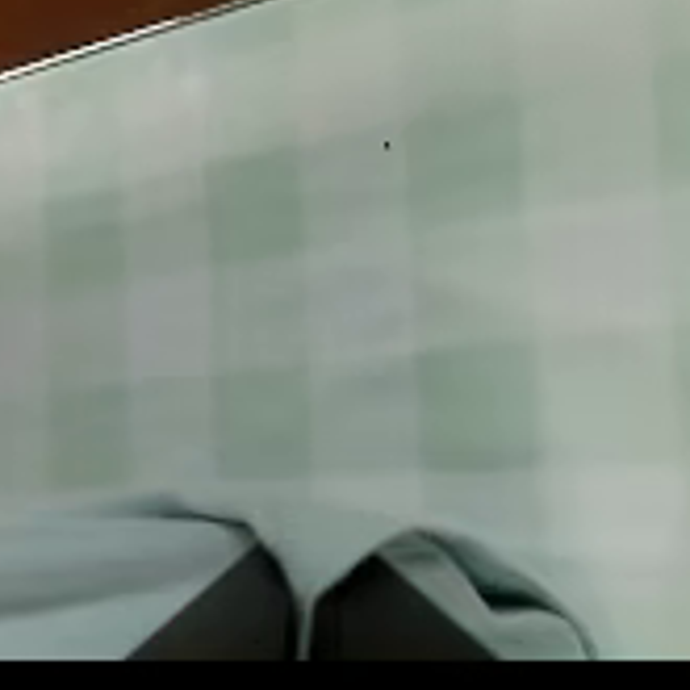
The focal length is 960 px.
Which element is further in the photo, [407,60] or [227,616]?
[407,60]

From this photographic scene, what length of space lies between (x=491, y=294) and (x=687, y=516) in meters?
0.084

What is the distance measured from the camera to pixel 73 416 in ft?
1.184

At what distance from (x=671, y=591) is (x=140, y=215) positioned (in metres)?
0.220

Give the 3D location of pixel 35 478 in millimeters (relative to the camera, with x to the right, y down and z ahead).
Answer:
(-121, 52, 368)

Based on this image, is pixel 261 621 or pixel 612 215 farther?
pixel 612 215

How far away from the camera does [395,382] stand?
0.305 meters

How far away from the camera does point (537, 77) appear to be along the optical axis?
0.296m

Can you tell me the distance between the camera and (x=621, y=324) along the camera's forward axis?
278 millimetres

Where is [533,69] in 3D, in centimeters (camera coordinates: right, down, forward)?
(5.7, -8.4, 29.7)

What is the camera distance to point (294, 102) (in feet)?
1.091

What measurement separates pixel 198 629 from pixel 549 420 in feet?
0.547

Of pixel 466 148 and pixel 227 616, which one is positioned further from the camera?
pixel 466 148

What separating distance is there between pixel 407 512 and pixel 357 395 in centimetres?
4.0

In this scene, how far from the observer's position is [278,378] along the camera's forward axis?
0.323 meters

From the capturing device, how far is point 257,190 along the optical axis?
33.4 cm

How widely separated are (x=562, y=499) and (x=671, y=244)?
0.258 feet

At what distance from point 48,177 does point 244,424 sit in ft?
0.440

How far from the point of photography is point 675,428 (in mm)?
270

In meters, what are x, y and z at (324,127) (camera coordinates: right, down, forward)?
(-0.007, -0.074, 0.326)

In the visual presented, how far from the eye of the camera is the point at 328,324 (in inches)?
12.44
